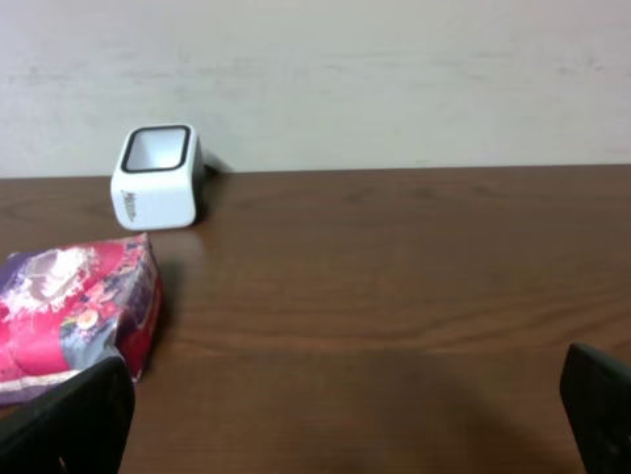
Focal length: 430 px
pixel <0, 290> depth estimate:
0.316 m
pixel <83, 38> depth from viewpoint:
0.542 m
pixel <593, 236> observed depth:
0.424 m
pixel <145, 19> depth:
0.525 m
pixel <0, 290> ↔ pixel <83, 38> distance:
0.370 m
